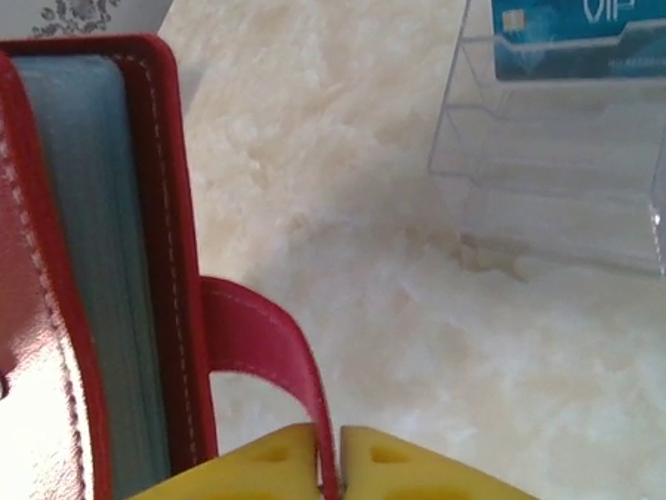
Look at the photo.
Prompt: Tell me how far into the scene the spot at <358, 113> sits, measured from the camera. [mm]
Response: Maybe 398 millimeters.

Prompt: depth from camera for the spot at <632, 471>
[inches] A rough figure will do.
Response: 9 inches.

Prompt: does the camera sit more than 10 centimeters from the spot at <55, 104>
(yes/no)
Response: No.

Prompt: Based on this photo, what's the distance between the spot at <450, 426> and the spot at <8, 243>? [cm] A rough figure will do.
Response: approx 24 centimeters

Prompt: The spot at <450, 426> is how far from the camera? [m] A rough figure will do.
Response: I'd say 0.28 meters.

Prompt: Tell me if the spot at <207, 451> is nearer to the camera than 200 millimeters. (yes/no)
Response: Yes.

